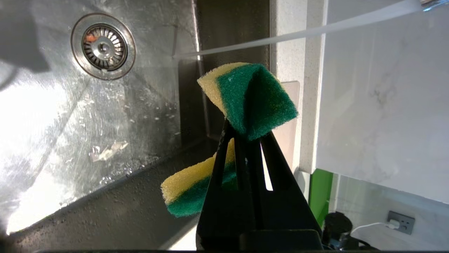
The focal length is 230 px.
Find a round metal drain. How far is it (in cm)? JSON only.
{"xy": [103, 48], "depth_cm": 43.0}
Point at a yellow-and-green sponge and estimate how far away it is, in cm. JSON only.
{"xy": [256, 107], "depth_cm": 10.8}
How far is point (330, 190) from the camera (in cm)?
111.4
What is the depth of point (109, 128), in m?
0.458
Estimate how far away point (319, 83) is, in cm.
61.5
